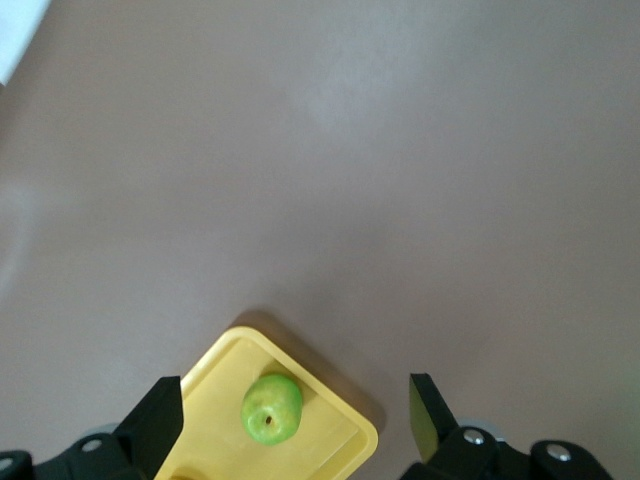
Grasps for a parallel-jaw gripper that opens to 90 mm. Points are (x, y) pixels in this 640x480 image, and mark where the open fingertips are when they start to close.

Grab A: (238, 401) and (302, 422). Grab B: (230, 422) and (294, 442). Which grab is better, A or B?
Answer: A

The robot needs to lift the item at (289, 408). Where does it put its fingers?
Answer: [[238, 399], [306, 413]]

